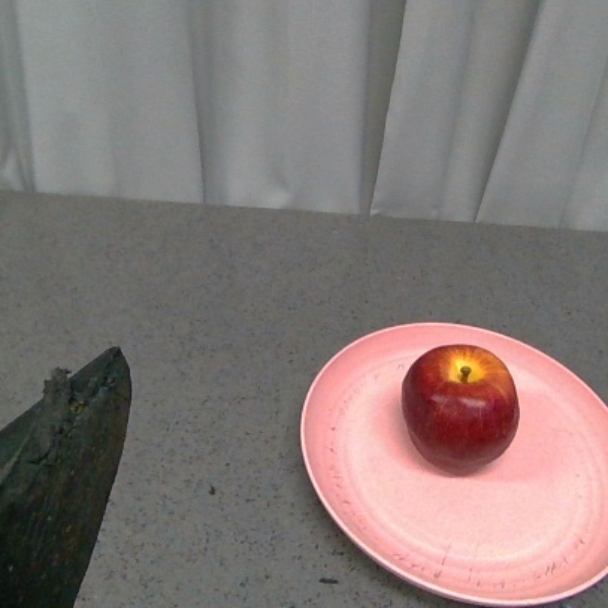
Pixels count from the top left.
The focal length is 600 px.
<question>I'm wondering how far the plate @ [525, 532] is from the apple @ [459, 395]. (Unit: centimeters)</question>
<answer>9.5 centimeters</answer>
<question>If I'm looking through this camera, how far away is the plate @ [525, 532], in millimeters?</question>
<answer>372 millimeters</answer>
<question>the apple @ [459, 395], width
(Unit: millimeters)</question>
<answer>73 millimeters</answer>
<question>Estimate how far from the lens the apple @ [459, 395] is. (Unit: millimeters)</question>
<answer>377 millimeters</answer>
